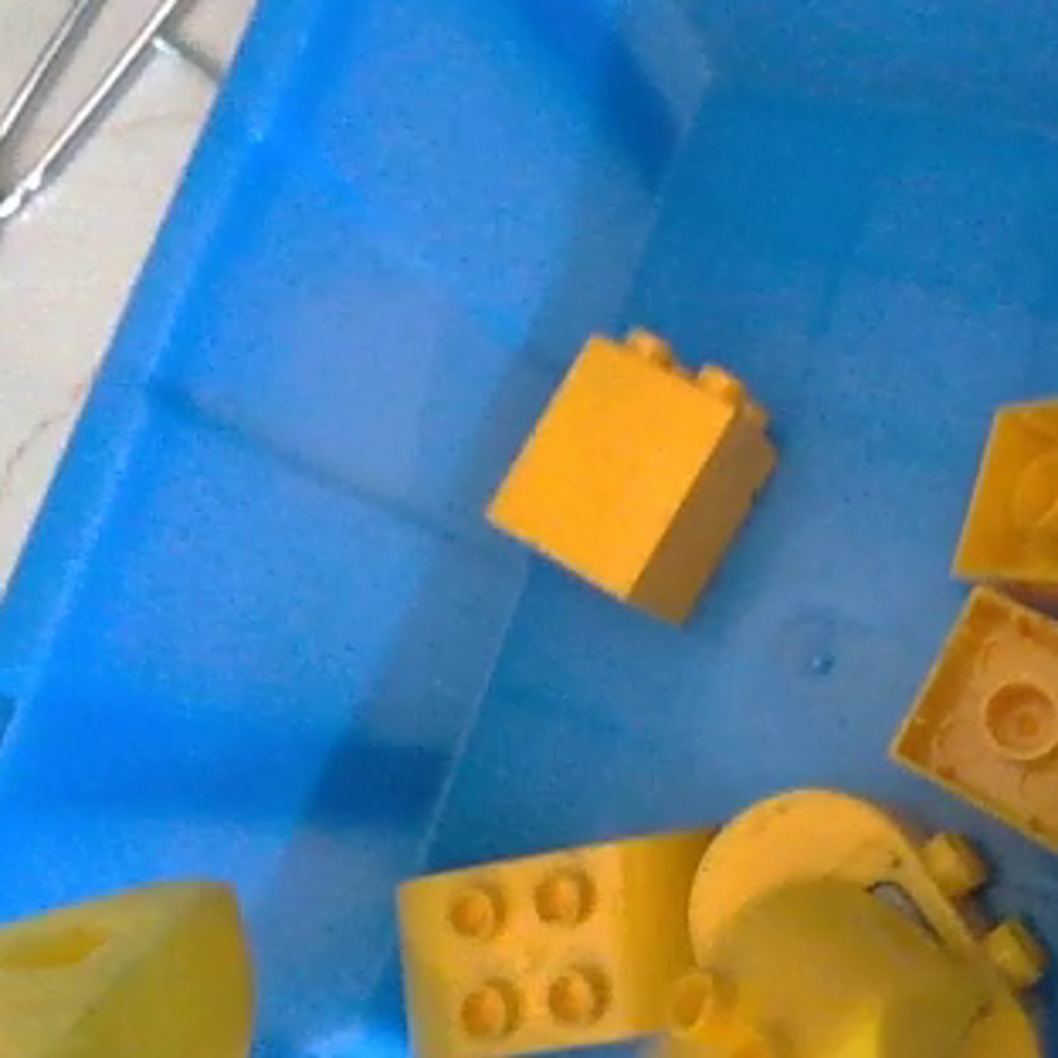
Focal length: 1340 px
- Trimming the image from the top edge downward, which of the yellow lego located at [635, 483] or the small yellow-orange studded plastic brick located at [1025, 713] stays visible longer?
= the small yellow-orange studded plastic brick
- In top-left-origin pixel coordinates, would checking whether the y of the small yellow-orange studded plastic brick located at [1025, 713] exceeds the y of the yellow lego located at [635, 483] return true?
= yes
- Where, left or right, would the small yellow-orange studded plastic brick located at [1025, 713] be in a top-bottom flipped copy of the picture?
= right
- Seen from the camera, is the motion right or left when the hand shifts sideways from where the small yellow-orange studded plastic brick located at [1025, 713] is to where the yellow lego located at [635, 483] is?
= left
